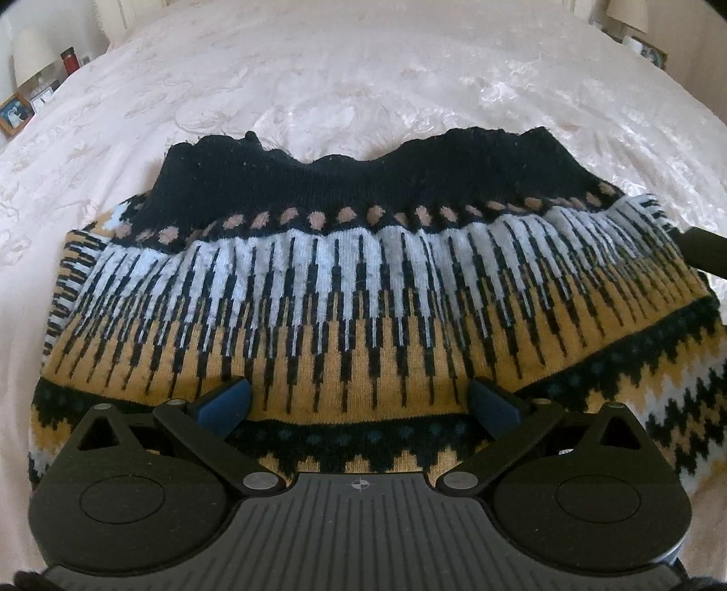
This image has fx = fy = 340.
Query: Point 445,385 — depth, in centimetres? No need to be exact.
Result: ~13 cm
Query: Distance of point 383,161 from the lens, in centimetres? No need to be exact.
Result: ~21 cm
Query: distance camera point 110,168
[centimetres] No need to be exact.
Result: ~23 cm
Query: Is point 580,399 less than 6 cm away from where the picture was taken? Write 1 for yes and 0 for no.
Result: 0
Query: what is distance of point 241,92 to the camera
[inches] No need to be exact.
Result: ~11 in
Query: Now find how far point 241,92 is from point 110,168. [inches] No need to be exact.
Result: ~6 in
